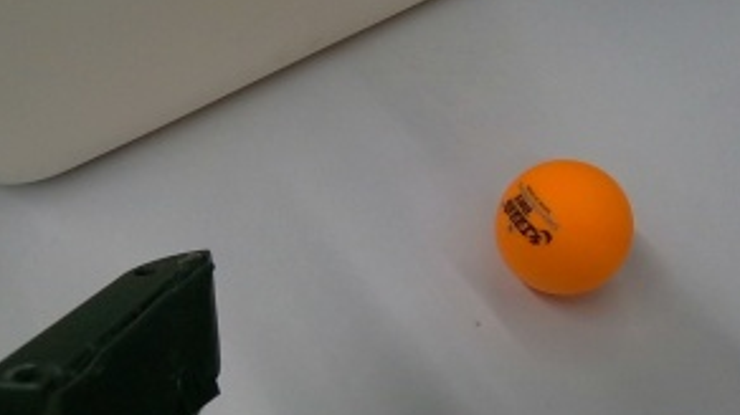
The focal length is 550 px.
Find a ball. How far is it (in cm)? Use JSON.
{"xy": [563, 226], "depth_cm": 14.8}
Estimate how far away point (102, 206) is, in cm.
19.5
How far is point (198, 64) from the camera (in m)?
0.193
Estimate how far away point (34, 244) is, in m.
0.187
